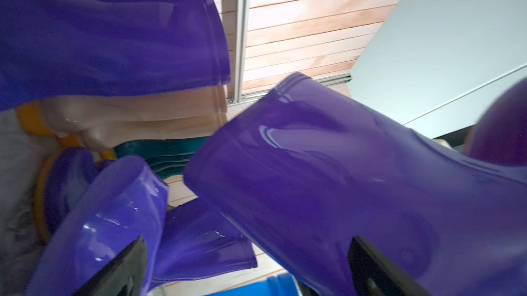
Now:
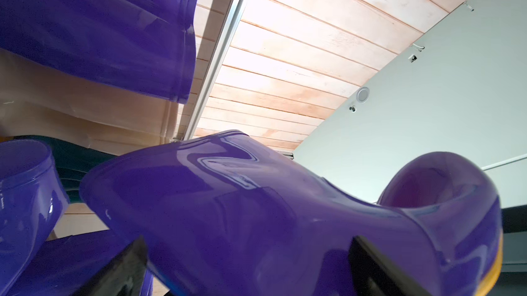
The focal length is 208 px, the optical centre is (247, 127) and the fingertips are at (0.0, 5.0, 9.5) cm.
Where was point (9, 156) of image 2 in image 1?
[120, 173]
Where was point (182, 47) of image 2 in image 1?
[207, 24]
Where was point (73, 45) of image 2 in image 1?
[121, 70]
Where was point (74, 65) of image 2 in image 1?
[130, 87]
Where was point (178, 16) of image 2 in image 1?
out of view
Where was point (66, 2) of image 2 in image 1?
[100, 34]
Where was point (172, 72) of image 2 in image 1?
[208, 57]
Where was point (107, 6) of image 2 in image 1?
[130, 18]
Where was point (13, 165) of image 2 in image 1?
[126, 178]
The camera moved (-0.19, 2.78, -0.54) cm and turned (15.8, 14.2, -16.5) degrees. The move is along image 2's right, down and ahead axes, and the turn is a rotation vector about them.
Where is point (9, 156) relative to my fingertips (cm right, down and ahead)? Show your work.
In image 1: (120, 173)
Lens distortion: small
Without the rotation = (120, 173) rotated by (-15.8, -14.2, 16.5) degrees = (-4, 195)
Parallax in y = 195 − 156 = 39 px
Pixels from centre = 195 − 127 = 68 px
Depth = (focal length × move down − pixels from centre × move ahead) / parallax = (208 × 2.78 − 68 × (-0.54)) / 39 = (578.24 − (-36.72)) / 39 = 614.96 / 39 = 15.8 cm
Right of the camera ≈ -18.2 cm
Down from the camera ≈ 2.0 cm
Offset = (right, down, depth) − fingertips = (-18.2, 2.0, 15.8) − (0.0, 5.0, 9.5) = (-18.2, -3.0, 6.3) cm
Is that point where the fingertips would close? no
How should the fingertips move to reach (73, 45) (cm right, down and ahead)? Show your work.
In image 1: (121, 70)
Lens distortion: small
Without the rotation = (121, 70) rotated by (-15.8, -14.2, 16.5) degrees = (67, 78)
Parallax in y = 78 − 45 = 33 px
Pixels from centre = 78 − 127 = -49 px
Depth = (focal length × move down − pixels from centre × move ahead) / parallax = (208 × 2.78 − (-49) × (-0.54)) / 33 = (578.24 − 26.46) / 33 = 551.78 / 33 = 16.7 cm
Right of the camera ≈ -14.0 cm
Down from the camera ≈ -6.1 cm
Offset = (right, down, depth) − fingertips = (-14.0, -6.1, 16.7) − (0.0, 5.0, 9.5) = (-14.0, -11.1, 7.2) cm
Is that point where the fingertips would close? no
